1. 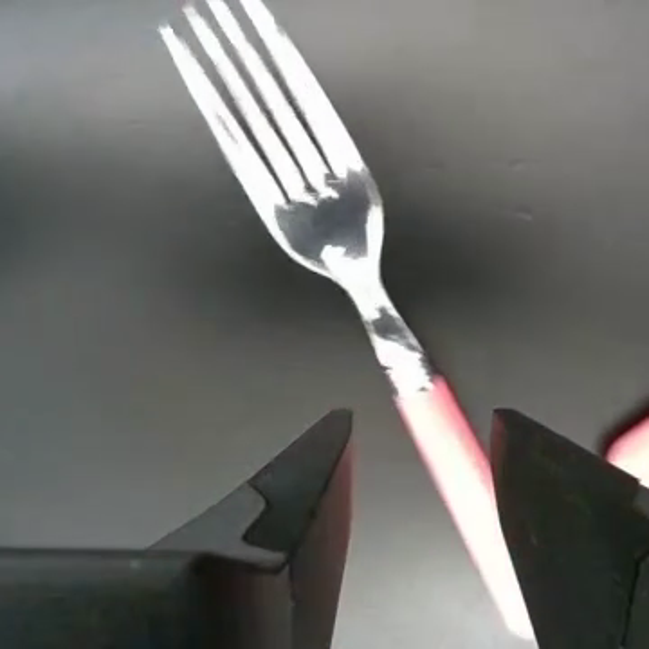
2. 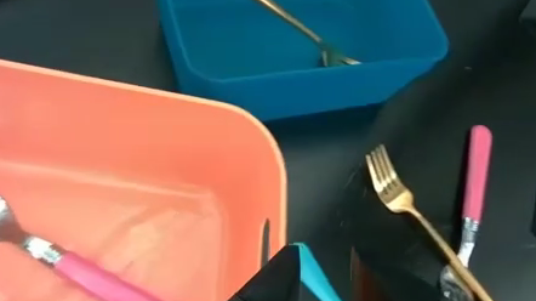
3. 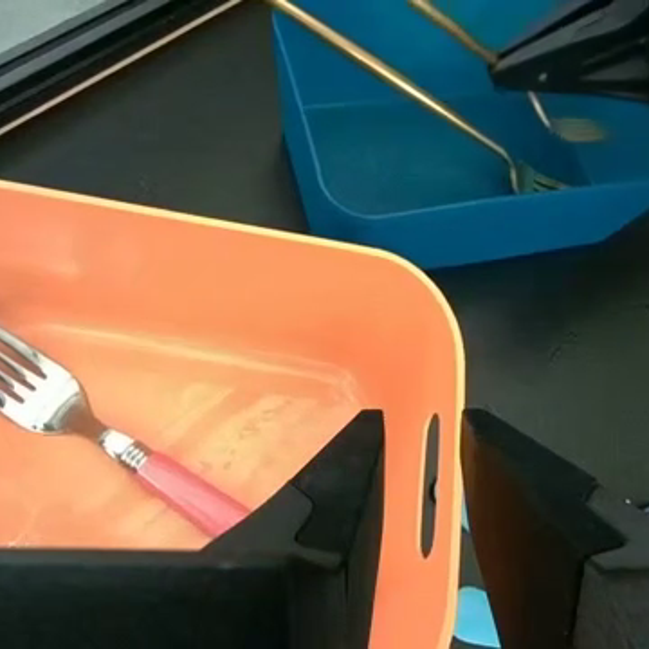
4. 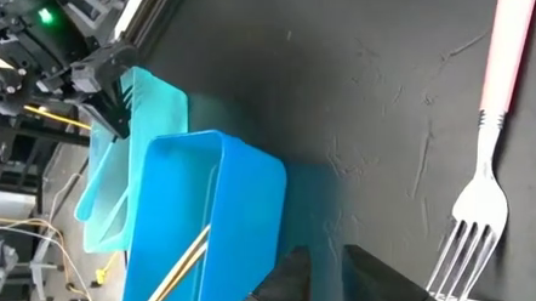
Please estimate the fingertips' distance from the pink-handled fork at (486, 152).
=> About 125 mm
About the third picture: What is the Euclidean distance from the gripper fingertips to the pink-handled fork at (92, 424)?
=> About 171 mm
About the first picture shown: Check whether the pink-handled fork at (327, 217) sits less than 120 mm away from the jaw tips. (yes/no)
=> Yes
